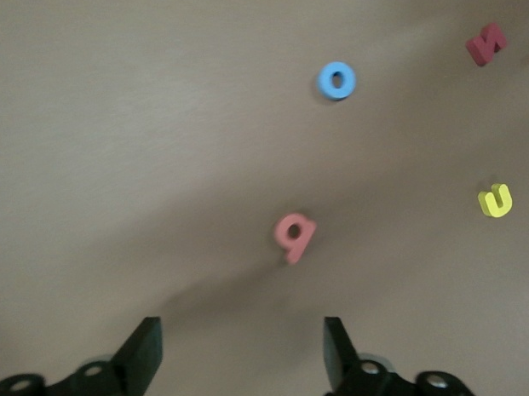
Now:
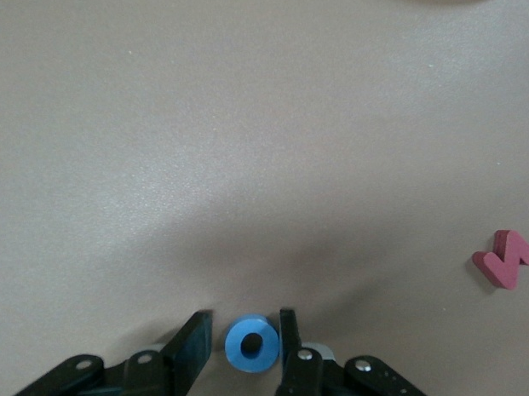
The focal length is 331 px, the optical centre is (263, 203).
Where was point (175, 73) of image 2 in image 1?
out of view
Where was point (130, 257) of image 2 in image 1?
[249, 12]
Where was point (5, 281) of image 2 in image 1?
[163, 18]
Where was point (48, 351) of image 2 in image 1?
[194, 72]
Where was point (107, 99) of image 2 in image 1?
out of view
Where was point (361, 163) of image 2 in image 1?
out of view
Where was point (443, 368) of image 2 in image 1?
[442, 113]
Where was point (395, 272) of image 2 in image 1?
[418, 46]
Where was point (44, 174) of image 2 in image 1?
out of view
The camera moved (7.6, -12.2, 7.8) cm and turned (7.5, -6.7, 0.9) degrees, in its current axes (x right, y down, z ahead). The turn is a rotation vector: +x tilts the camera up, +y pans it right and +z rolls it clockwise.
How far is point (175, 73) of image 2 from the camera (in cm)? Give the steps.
Same point in image 1: out of view, so can't triangulate
Depth ≈ 15.7 cm
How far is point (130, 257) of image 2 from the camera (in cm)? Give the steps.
Same point in image 1: (249, 12)
Lens distortion: small
Without the rotation = (249, 12) rotated by (-7.5, 6.7, -0.9) degrees = (285, 66)
Shift in y = 66 - 257 = -191 px
Pixels from centre = 66 - 203 = -137 px
Depth = (focal length * move down - pixels from centre * move ahead) / shift = (331 * (-12.2) - (-137) * 7.8) / (-191) = (-4038.2 - (-1068.6)) / (-191) = -2969.6 / (-191) = 15.5 cm
